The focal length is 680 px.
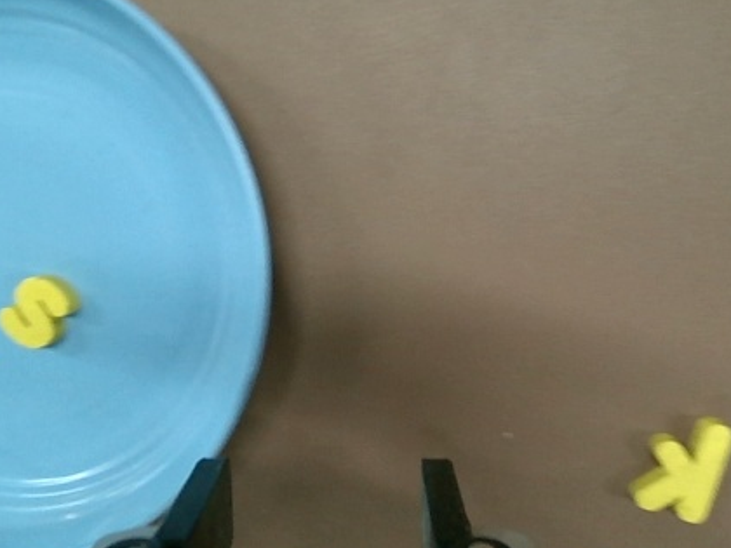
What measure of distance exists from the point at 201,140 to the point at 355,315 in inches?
2.97

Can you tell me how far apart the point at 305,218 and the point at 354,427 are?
7.2 cm

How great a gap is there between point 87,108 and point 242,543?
6.21 inches

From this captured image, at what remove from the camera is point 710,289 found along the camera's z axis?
0.211 m

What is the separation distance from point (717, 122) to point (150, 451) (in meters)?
0.210

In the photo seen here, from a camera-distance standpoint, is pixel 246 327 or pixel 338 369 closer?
pixel 246 327

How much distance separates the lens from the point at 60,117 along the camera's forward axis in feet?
0.725

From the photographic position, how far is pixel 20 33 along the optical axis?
216mm

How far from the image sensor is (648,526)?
223 mm

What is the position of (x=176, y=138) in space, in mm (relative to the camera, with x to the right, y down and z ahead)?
(-61, -44, 215)

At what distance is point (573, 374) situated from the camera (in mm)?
219

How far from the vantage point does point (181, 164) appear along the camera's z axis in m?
0.216

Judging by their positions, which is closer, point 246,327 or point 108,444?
point 246,327

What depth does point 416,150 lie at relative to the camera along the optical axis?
0.215m

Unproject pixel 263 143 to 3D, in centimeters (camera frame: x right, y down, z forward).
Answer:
(-3.4, -4.3, 22.0)

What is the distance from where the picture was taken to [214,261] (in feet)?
0.716

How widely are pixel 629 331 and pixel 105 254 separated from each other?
0.569ft

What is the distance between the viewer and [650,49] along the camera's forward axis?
204mm

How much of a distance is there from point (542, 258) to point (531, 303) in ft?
0.049

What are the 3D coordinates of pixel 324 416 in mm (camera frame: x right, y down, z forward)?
(-14, 48, 230)
